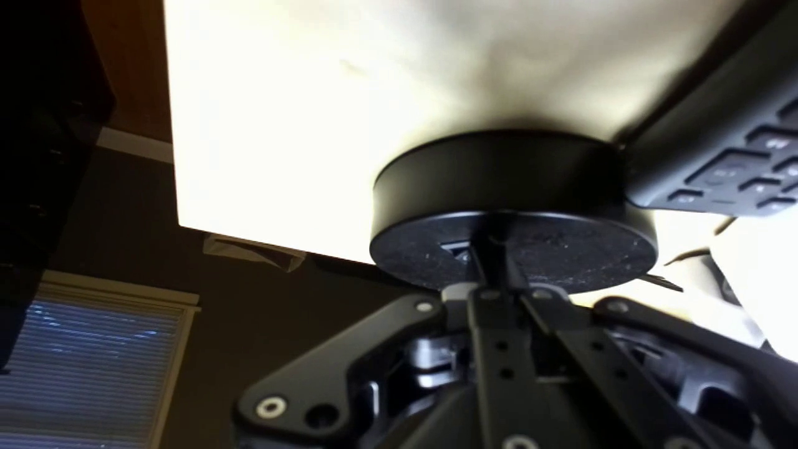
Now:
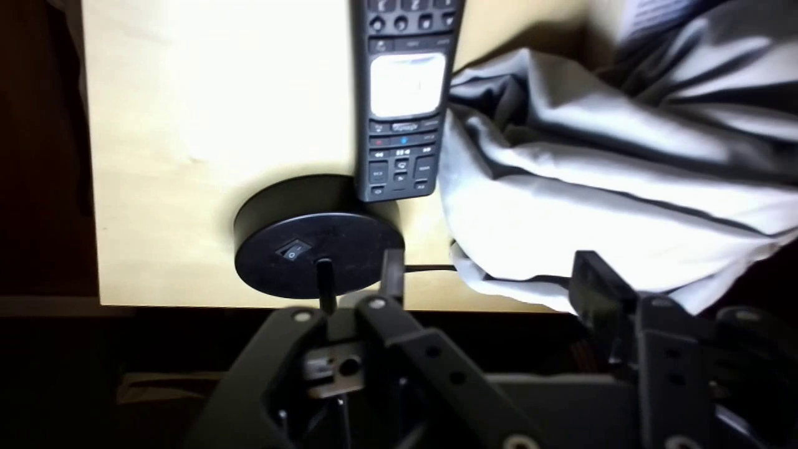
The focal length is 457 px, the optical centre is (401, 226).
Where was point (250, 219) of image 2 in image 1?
[413, 186]
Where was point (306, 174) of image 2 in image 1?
[536, 127]
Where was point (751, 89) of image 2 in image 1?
out of view
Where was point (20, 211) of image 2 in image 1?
[135, 51]
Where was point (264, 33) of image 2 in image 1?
out of view
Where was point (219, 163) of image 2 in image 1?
[388, 79]
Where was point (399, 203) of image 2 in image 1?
hidden
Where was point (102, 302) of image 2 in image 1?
[179, 222]
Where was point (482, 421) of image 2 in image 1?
on the gripper
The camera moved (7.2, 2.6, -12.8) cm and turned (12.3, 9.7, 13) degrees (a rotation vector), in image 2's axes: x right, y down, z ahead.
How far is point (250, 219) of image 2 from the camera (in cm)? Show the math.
Match in image 1: (413, 186)
Lens distortion: small
Corrected for the turn = (413, 186) rotated by (-12.3, -9.7, -13) degrees = (337, 291)
Disparity in x = 337 - 250 = 87 px
Pixels from centre = 337 - 401 = -64 px
Depth = (focal length * move right - pixels from centre * move ahead) / disparity = (457 * 7.2 - (-64) * (-12.8)) / 87 = (3290.4 - 819.2) / 87 = 2471.2 / 87 = 28.4 cm
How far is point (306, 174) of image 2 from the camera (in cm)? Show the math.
Match in image 1: (536, 127)
Lens distortion: small
Corrected for the turn = (536, 127) rotated by (-12.3, -9.7, -13) degrees = (440, 210)
Disparity in x = 440 - 306 = 134 px
Pixels from centre = 440 - 401 = 39 px
Depth = (focal length * move right - pixels from centre * move ahead) / disparity = (457 * 7.2 - 39 * (-12.8)) / 134 = (3290.4 - (-499.2)) / 134 = 3789.6 / 134 = 28.3 cm
